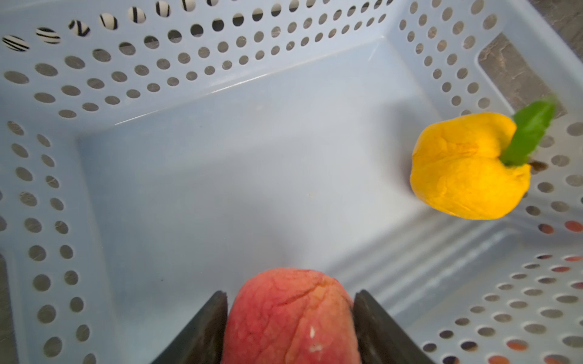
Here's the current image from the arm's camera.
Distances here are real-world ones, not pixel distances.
* **distance from pixel (369, 224) to pixel (385, 53):** 16.7 centimetres.
* **pixel (369, 224) depth from viewpoint:** 16.6 centimetres.
* **camera-to-pixel (104, 192) distance:** 15.0 centimetres.
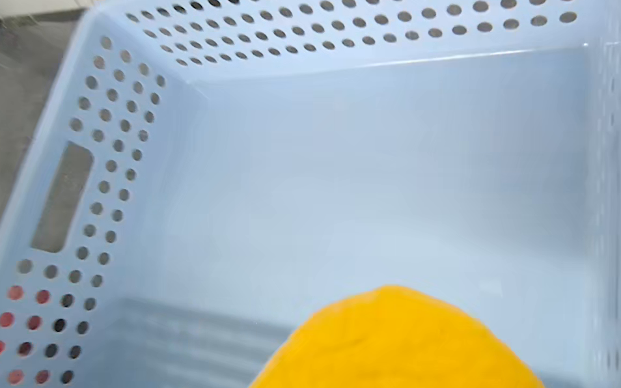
* **distance from pixel (122, 23) to pixel (122, 124):** 6.4 centimetres.
* **pixel (122, 23) depth from viewpoint:** 33.0 centimetres.
* **camera-to-pixel (435, 119) distance:** 25.6 centimetres.
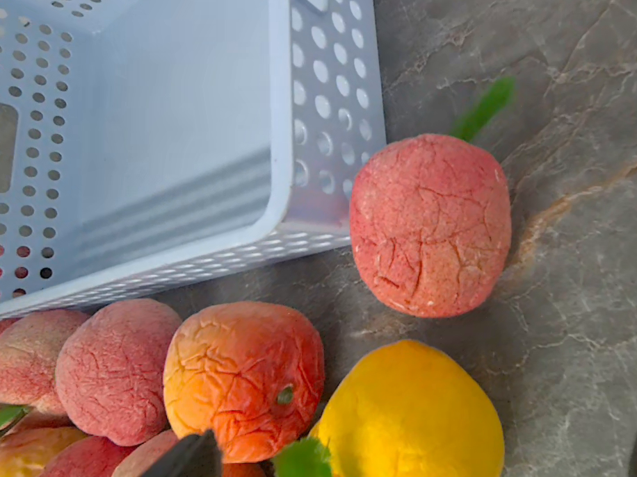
* **distance from pixel (537, 269) to pixel (243, 271):** 17.3 centimetres.
* **pixel (156, 341) depth from viewpoint:** 27.5 centimetres.
* **camera-to-pixel (243, 271) distance:** 29.2 centimetres.
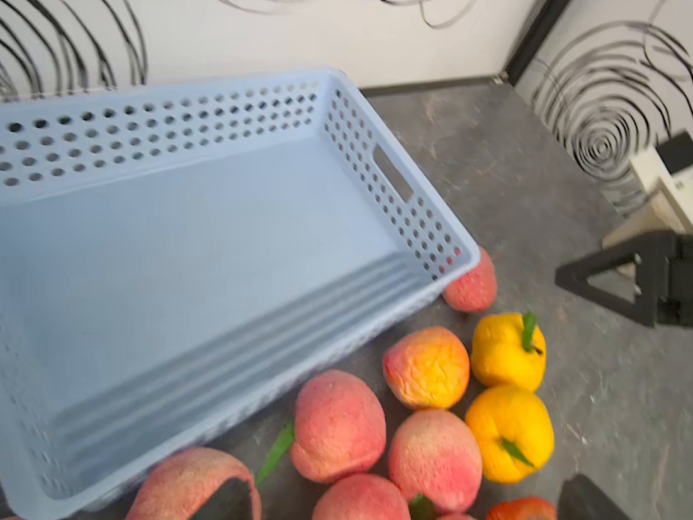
* **distance from pixel (114, 516) to pixel (332, 107):** 38.2 centimetres.
* **pixel (240, 288) depth from viewpoint:** 38.6 centimetres.
* **camera-to-pixel (312, 517) distance:** 28.1 centimetres.
